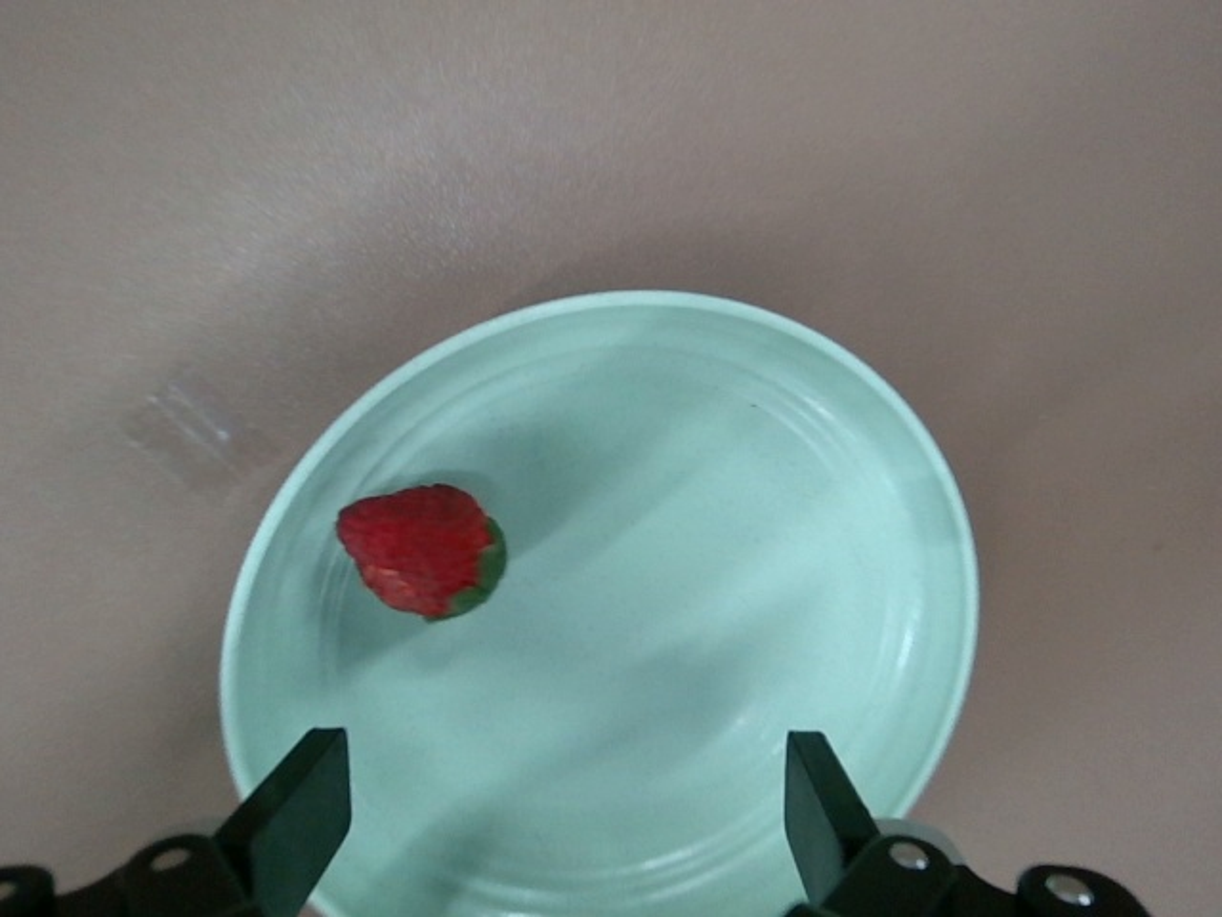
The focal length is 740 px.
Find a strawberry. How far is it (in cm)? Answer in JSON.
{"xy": [426, 549], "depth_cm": 17.2}
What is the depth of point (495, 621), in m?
0.204
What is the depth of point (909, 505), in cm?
20.9
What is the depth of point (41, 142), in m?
0.162
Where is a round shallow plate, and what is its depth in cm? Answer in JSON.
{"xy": [728, 511], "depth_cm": 21.2}
